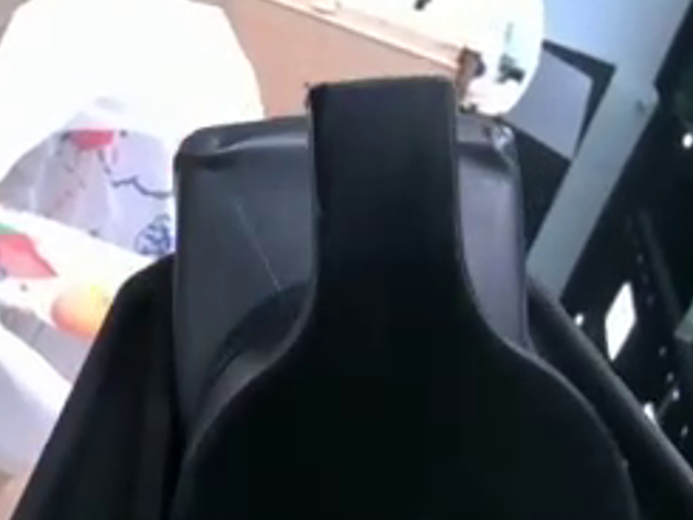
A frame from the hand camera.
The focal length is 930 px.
Checking: how far is pixel [29, 300] from my camera right now?
Options: 54 centimetres | 25 centimetres | 113 centimetres

54 centimetres

how much further is pixel [97, 139] than pixel [49, 49] from the cam
Options: 12 centimetres | 19 centimetres | 29 centimetres | 8 centimetres

19 centimetres

How far apart are pixel [49, 49] and pixel [100, 145] in real space, point to point?
Options: 10 centimetres | 20 centimetres

20 centimetres

Tell me the distance from the viewpoint to pixel [100, 145].
Options: 66 centimetres | 123 centimetres

66 centimetres

In three-dimensional space, how far apart are pixel [97, 139] and pixel [233, 80]?
Options: 31 centimetres | 14 centimetres | 21 centimetres

14 centimetres

From the camera's point of view, is pixel [278, 80] or pixel [207, 55] farther away?
Options: pixel [207, 55] | pixel [278, 80]

pixel [278, 80]

In three-dimensional space, how far apart are pixel [29, 300] and pixel [207, 55]?
Options: 4 centimetres | 18 centimetres | 9 centimetres

18 centimetres

Distance of pixel [233, 80] from the lens?
Options: 30 centimetres | 58 centimetres

58 centimetres

